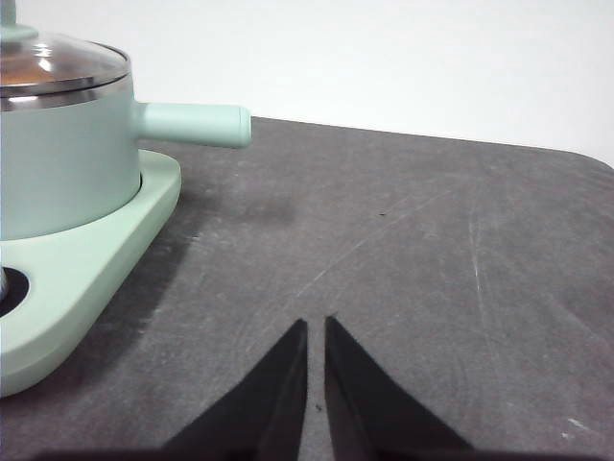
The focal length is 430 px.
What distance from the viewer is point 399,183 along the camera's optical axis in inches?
21.13

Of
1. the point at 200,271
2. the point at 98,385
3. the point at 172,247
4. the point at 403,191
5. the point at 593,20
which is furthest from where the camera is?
the point at 593,20

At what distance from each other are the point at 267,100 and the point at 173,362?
521 mm

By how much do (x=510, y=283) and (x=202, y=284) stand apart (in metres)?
0.260

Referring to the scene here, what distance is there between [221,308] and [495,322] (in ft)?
0.676

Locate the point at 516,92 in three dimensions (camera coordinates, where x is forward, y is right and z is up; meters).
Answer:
(0.670, 0.311, 0.210)

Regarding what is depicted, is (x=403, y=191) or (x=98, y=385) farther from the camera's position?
(x=403, y=191)

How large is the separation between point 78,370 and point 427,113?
0.606 metres

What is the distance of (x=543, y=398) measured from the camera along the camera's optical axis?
0.273 meters

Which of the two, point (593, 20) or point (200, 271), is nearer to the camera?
point (200, 271)

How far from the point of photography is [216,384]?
257 millimetres

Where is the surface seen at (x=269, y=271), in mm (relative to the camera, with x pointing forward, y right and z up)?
(356, -37, -35)

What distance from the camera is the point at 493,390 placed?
275mm

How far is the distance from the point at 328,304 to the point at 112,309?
153mm

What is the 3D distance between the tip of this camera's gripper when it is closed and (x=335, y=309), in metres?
0.204

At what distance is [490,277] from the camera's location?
382mm

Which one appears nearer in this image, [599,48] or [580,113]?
[599,48]

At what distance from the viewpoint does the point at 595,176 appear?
24.75 inches

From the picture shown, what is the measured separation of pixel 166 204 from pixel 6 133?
125mm

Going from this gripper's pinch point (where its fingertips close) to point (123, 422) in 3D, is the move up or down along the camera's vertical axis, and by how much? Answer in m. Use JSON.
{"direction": "down", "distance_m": 0.073}

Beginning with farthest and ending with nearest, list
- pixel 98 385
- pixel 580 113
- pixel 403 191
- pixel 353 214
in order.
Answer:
pixel 580 113 → pixel 403 191 → pixel 353 214 → pixel 98 385

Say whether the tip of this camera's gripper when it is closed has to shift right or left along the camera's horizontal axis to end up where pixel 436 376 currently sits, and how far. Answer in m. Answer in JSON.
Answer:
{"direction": "right", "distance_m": 0.078}

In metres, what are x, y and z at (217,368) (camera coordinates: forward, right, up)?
(0.267, -0.060, -0.086)

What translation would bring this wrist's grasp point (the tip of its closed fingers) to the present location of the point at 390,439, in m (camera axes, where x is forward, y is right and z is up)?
(-0.055, 0.011, -0.003)

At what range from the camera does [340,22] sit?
640mm

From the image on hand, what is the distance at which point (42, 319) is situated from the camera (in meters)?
0.214

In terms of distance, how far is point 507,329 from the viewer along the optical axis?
325mm
